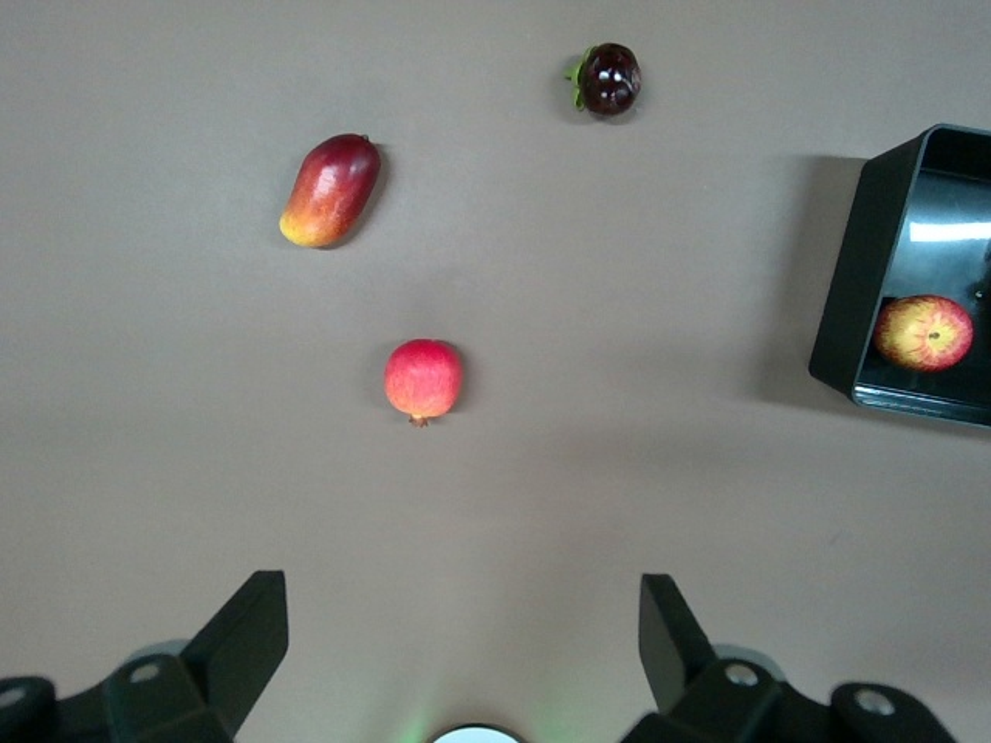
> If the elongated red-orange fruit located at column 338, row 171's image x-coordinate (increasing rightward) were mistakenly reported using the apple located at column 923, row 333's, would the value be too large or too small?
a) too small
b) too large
b
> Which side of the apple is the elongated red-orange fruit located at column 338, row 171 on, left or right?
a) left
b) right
a
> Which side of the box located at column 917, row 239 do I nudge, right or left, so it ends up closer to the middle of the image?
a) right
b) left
a
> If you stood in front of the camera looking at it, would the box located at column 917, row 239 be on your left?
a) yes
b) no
a
